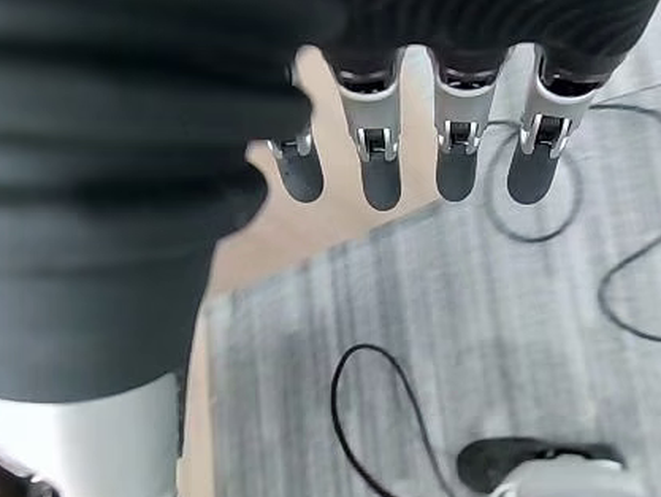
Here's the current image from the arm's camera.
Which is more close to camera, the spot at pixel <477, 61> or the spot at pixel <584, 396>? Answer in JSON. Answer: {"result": "spot at pixel <477, 61>"}
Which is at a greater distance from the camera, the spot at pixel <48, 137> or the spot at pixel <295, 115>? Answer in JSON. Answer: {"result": "spot at pixel <295, 115>"}
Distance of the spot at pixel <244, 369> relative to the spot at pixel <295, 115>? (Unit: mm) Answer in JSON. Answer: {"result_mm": 695}
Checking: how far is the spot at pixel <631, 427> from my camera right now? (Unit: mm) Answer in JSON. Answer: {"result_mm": 521}
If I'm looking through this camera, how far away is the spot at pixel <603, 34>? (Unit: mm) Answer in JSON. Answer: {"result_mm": 88}
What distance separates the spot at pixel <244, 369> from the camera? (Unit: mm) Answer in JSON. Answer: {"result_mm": 724}
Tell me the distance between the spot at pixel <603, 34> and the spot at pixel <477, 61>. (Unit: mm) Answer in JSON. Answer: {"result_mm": 33}
